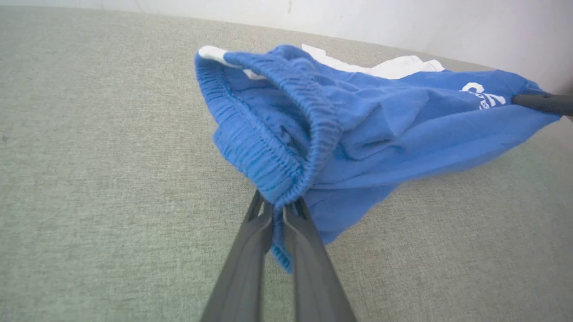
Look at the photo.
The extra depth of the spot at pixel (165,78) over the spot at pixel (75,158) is 5.9 centimeters.
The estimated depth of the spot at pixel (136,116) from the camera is 16.2 centimeters.
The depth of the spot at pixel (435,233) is 15.5 centimeters.
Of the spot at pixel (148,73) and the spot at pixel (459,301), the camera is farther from the spot at pixel (148,73).
